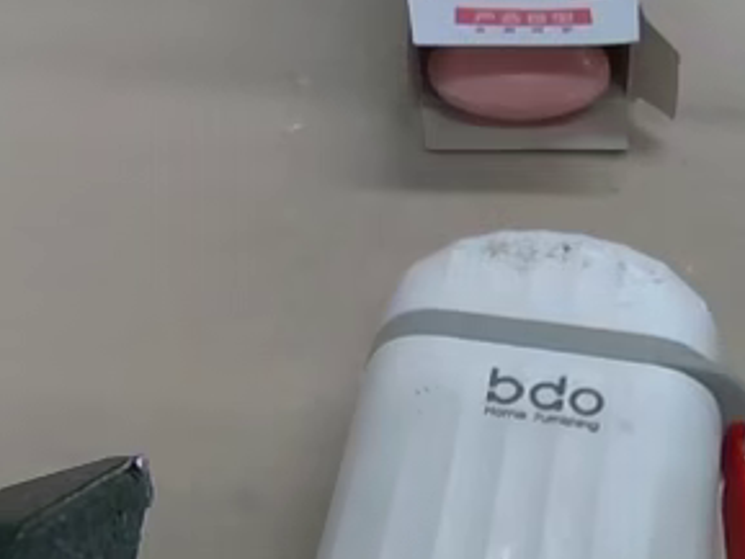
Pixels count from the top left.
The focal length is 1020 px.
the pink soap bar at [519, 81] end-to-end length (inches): 2
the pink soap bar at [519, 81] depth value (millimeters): 260
